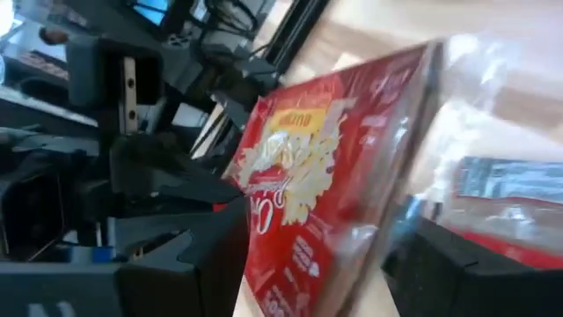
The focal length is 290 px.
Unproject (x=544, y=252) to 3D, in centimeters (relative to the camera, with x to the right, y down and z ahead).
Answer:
(15.7, 5.5, 17.0)

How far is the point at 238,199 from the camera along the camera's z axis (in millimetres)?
101

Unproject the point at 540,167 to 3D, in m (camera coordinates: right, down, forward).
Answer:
(0.170, 0.005, 0.187)

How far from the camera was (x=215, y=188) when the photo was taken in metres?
0.161

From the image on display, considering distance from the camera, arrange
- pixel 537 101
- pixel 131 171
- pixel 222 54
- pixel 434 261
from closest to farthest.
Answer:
pixel 434 261, pixel 131 171, pixel 537 101, pixel 222 54

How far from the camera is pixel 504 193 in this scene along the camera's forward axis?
0.654 ft

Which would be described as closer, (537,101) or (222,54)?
(537,101)

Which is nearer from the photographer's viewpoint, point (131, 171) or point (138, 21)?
point (131, 171)

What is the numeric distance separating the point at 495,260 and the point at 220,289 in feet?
0.208

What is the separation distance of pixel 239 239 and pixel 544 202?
8.00 inches

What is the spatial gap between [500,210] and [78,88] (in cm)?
28.9

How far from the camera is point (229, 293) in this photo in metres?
0.079

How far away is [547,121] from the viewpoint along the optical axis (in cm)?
21.7

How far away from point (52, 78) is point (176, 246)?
1.464m

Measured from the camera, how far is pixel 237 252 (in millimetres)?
87

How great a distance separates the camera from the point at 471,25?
0.284 metres

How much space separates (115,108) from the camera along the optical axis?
0.595 ft

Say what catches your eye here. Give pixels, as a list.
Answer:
- packet (325, 194)
